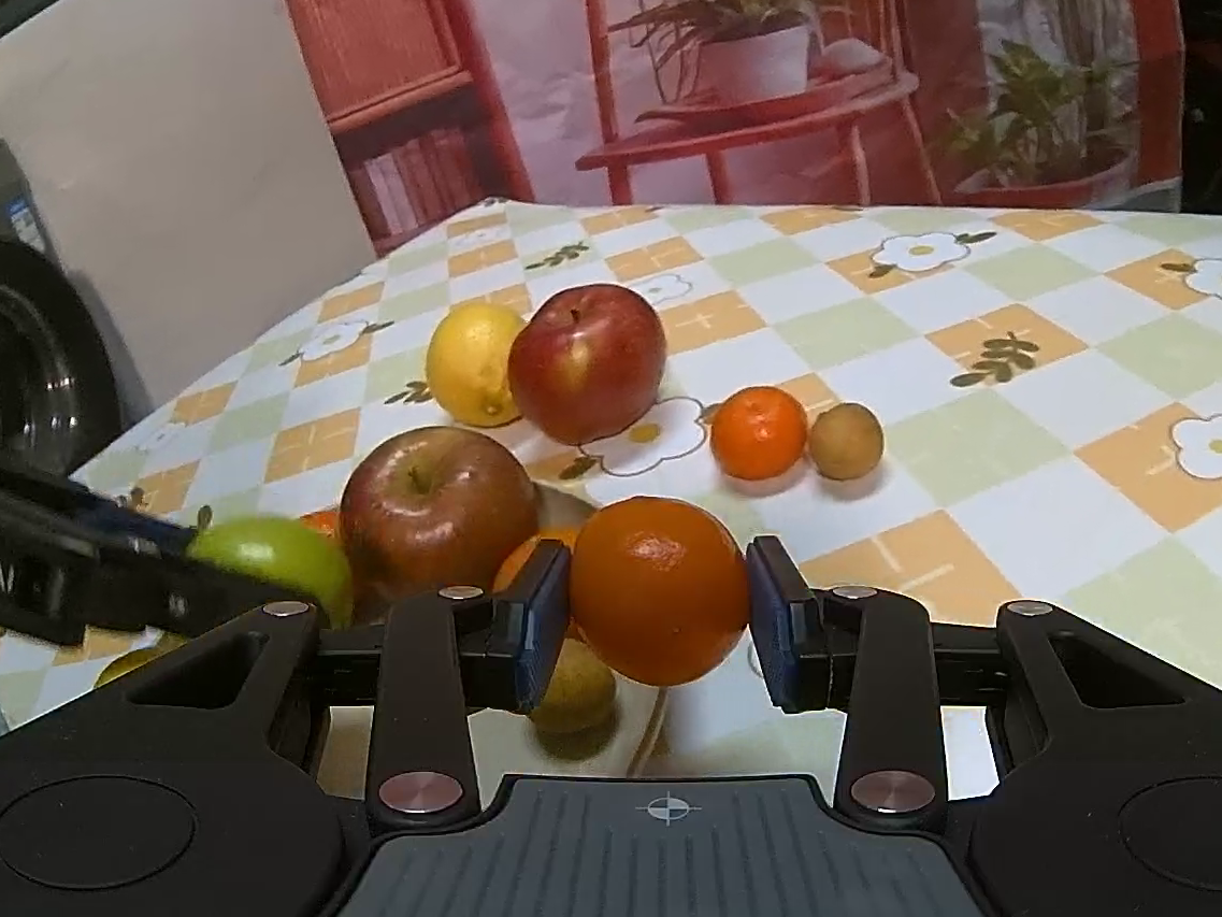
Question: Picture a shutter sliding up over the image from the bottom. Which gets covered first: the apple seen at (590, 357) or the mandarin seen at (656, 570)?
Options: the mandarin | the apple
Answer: the mandarin

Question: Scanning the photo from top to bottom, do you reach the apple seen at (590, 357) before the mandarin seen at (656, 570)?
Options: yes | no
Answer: yes

